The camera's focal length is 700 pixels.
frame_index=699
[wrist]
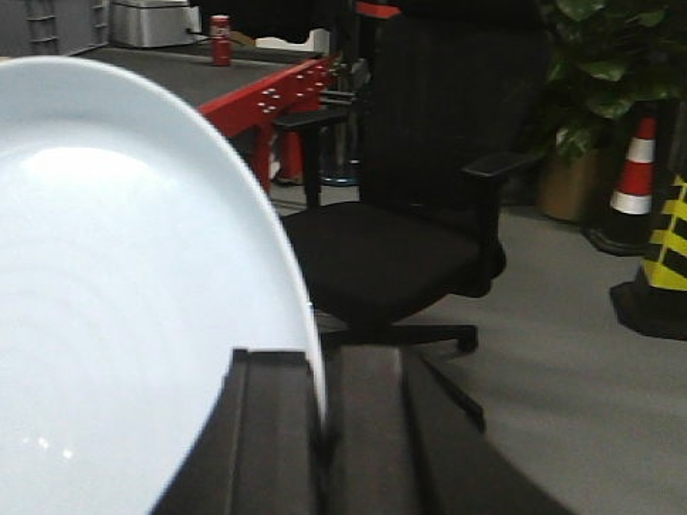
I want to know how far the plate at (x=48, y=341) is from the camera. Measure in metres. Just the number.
0.17

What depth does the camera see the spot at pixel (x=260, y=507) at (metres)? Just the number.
0.08

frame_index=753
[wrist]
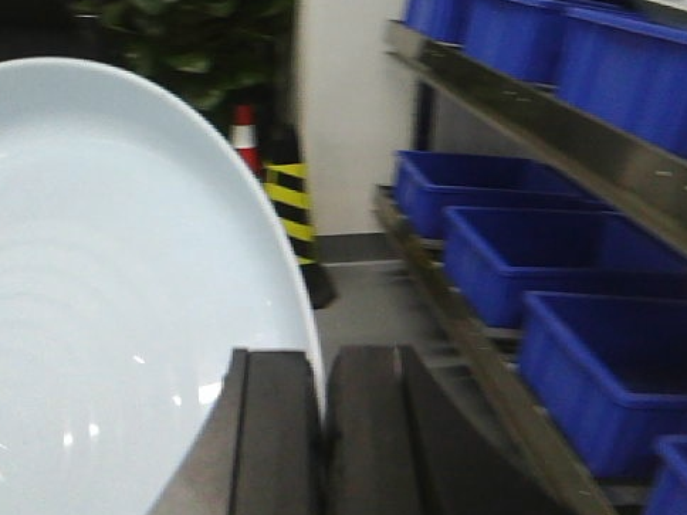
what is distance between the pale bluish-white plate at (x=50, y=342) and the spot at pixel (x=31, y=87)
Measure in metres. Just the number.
0.08

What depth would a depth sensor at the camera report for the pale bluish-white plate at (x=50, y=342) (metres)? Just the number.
0.20

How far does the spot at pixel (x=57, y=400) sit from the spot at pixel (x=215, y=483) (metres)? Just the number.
0.14

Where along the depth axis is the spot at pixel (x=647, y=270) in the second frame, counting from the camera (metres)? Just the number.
1.69

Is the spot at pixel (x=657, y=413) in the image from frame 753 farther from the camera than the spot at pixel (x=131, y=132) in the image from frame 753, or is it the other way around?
spot at pixel (x=657, y=413) in the image from frame 753

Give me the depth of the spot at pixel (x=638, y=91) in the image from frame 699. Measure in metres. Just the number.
2.41

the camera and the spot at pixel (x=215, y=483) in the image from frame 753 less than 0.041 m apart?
no

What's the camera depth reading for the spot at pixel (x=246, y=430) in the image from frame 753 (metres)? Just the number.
0.09

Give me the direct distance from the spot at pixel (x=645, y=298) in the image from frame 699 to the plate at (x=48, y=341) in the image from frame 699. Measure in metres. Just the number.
2.26

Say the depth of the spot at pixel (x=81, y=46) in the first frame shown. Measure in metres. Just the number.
2.14

